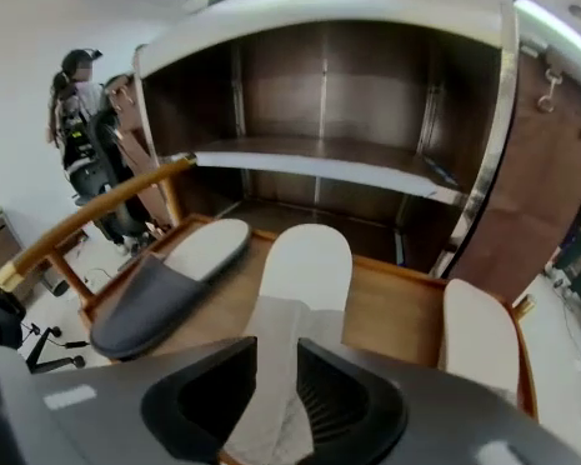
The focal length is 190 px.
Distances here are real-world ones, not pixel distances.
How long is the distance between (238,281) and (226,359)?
194 mm

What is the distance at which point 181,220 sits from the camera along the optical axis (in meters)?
0.37

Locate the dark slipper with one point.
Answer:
(145, 299)

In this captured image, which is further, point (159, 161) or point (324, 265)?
point (159, 161)

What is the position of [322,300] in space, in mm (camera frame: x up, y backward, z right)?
(-79, -211, 39)

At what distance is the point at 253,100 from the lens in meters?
0.69

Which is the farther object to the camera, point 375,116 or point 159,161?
point 375,116

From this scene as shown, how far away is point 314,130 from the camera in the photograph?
666mm

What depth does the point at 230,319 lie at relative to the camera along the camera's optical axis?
207 millimetres

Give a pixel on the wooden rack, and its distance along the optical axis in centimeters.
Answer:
(410, 304), 21.6 centimeters

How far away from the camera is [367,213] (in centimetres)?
76.1

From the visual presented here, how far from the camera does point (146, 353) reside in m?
0.16

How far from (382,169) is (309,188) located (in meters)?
0.52

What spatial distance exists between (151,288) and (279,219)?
60.4 cm

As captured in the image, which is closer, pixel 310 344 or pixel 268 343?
pixel 310 344

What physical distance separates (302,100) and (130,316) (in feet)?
2.57

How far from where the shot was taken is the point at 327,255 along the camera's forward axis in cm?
25.6

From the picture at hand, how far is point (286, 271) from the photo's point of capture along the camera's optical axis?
0.24 meters

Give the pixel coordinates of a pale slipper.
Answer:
[480,330]

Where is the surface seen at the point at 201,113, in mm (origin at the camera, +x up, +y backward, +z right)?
(425, -569, -305)

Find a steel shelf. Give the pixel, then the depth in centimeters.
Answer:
(315, 160), 33.7 centimeters
